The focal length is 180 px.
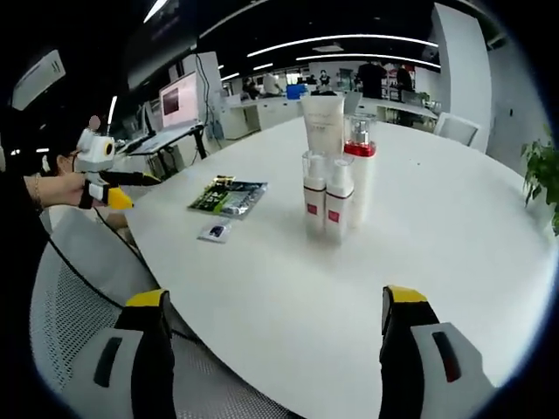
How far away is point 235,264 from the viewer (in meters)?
0.251

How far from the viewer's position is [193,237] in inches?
12.11

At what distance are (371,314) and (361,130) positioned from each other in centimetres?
21.0

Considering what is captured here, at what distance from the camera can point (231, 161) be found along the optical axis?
1.942 feet

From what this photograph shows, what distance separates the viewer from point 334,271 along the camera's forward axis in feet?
0.713

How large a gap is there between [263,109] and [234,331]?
10.359 ft

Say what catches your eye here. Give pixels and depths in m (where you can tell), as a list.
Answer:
- mesh chair (70, 297)
- tall white tube (323, 122): 0.218 m
- laptop (179, 100): 0.655 m
- small clear sachet (215, 230)
- red cap (360, 148): 0.194 m
- white round table (437, 227)

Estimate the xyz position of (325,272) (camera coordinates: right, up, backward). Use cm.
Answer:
(6.2, -7.9, -21.7)

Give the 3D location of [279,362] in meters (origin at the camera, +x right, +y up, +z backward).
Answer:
(0.004, -0.151, -0.137)

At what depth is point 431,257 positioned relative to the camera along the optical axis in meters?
0.190

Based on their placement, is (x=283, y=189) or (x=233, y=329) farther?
(x=283, y=189)

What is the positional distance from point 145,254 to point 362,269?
0.373 metres

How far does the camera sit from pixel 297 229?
28.9 cm

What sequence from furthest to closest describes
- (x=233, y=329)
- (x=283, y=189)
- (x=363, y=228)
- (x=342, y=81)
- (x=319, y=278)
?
1. (x=342, y=81)
2. (x=283, y=189)
3. (x=363, y=228)
4. (x=319, y=278)
5. (x=233, y=329)

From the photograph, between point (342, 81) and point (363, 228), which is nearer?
point (363, 228)

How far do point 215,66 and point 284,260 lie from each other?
16.921 ft

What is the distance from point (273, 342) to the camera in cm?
15.6

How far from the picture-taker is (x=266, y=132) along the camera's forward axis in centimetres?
84.9
